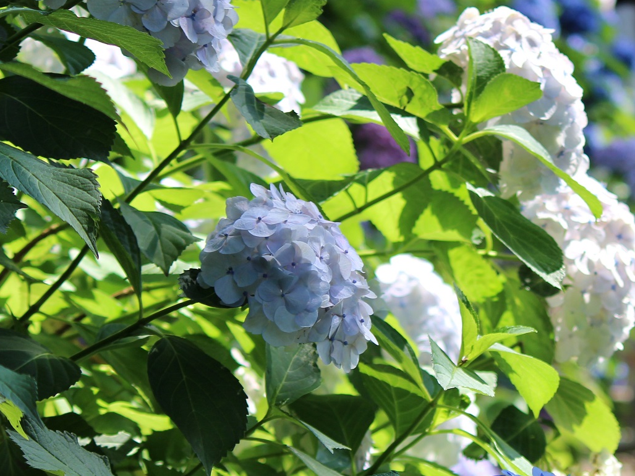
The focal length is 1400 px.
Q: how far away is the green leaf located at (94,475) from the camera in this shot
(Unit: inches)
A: 36.5 inches
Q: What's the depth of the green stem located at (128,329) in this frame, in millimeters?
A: 1127 millimeters
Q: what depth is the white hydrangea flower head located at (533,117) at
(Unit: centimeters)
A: 131.9 centimeters
